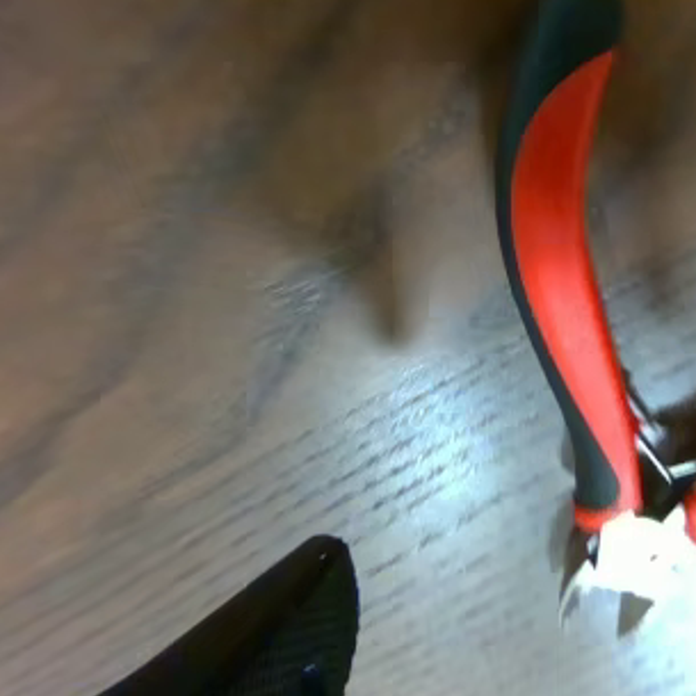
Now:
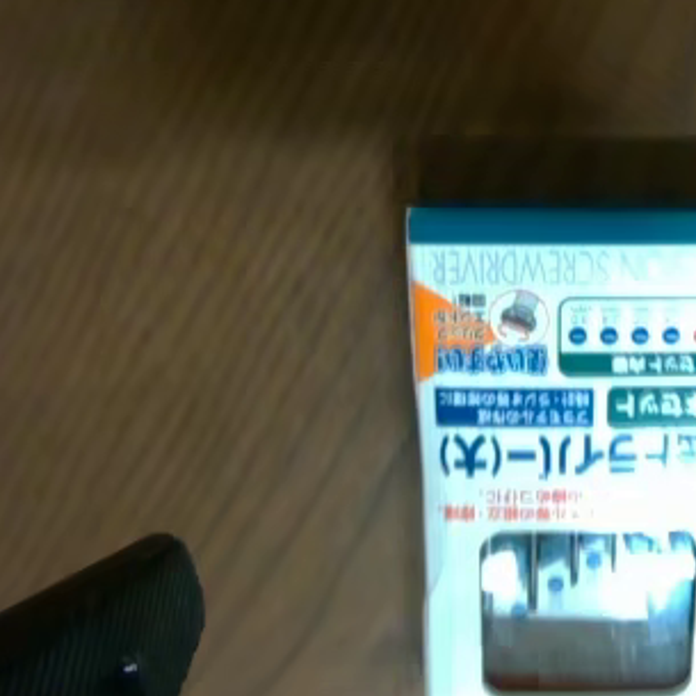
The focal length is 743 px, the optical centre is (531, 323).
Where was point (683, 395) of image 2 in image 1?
out of view
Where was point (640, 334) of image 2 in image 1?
out of view
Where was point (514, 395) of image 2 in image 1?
out of view
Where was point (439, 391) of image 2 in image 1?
out of view
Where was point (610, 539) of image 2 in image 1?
out of view
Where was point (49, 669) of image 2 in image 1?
on the gripper
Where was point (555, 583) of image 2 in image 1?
out of view
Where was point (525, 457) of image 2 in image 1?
out of view
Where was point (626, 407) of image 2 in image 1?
out of view
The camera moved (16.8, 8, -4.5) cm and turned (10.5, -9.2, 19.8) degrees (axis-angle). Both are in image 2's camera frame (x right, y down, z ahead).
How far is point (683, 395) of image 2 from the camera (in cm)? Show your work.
Same point in image 1: out of view, so can't triangulate
Depth by eye ≈ 15.0 cm
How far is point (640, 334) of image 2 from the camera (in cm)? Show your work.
Same point in image 1: out of view, so can't triangulate
Depth by eye ≈ 14.7 cm
